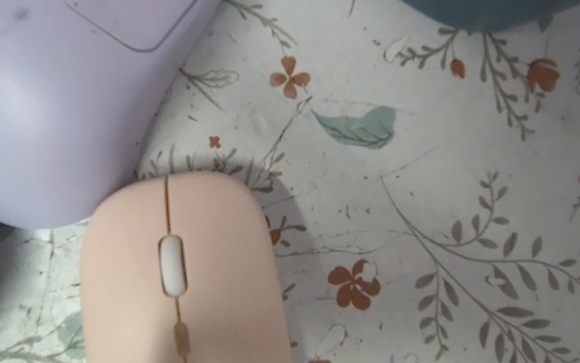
The peach-pink mouse seen at (195, 339) — depth, in inches? Roughly is fine. Write numbers in words.
=> five inches
Measure the spot at (99, 334) to the peach-pink mouse seen at (195, 339), straight line. In inches, please. Roughly is fine. Write numbers in words.
=> one inch
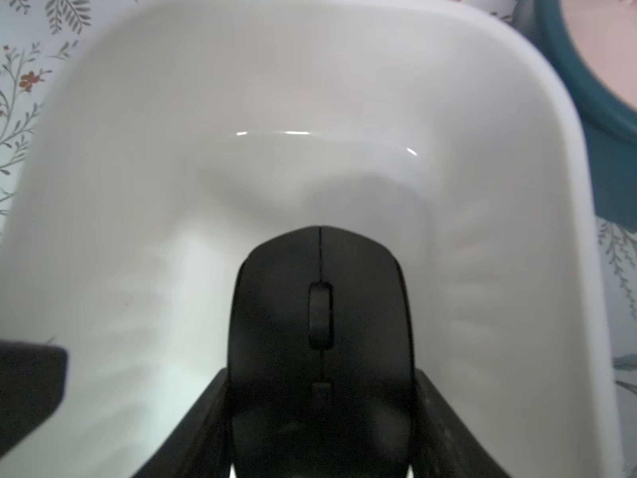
The spot at (391, 85) — depth, in inches? Roughly is fine. Write numbers in words.
=> four inches
Measure the spot at (573, 259) to the spot at (217, 416), straight line. In inches, please. Roughly is fine. Write numbers in words.
=> four inches
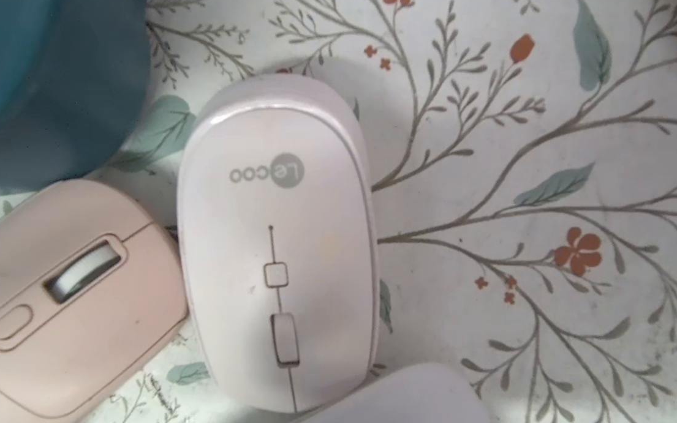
The peach-pink mouse seen at (30, 330) — depth, in inches? Roughly is fine. Write numbers in words.
=> four inches
Measure the peach-pink mouse seen at (30, 330) to the spot at (633, 261), straight line. In inches, please. Roughly is fine. Write numbers in words.
=> seven inches
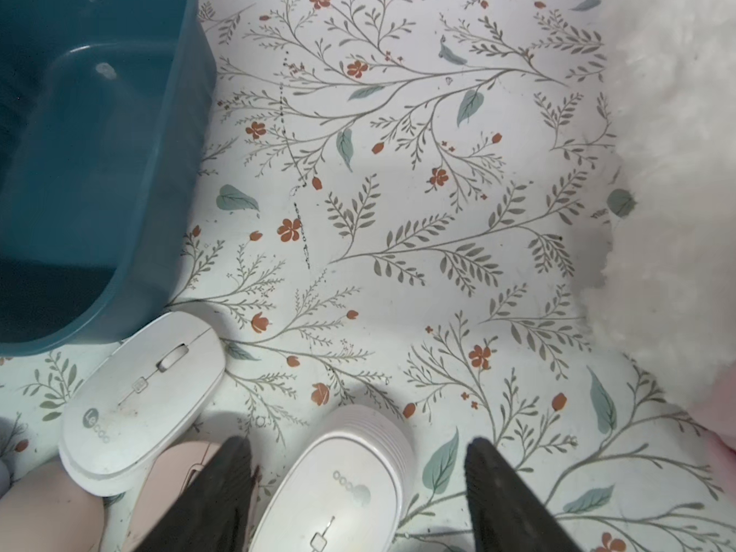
The white mouse seen at (330, 503) — depth, in inches? Roughly is fine. Write numbers in words.
=> seven inches
Measure the spot at (318, 445) to the pink mouse seen at (177, 470), straight line. In inches, please. Roughly is fine. Write numbers in words.
=> three inches
